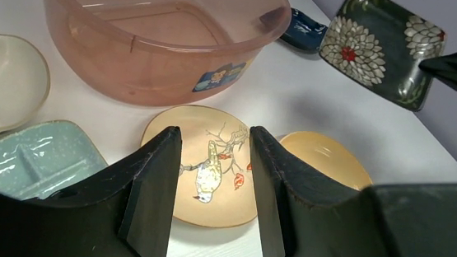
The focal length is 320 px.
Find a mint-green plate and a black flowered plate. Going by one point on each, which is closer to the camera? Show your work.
Mint-green plate: at (41, 159), depth ~ 38.7 cm
Black flowered plate: at (376, 42), depth ~ 55.6 cm
Comparison: 38.7 < 55.6
Closer to the camera: mint-green plate
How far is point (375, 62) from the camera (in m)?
0.549
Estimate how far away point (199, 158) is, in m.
0.484
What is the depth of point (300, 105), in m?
0.662
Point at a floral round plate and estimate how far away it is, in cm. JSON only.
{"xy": [216, 196], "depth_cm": 45.4}
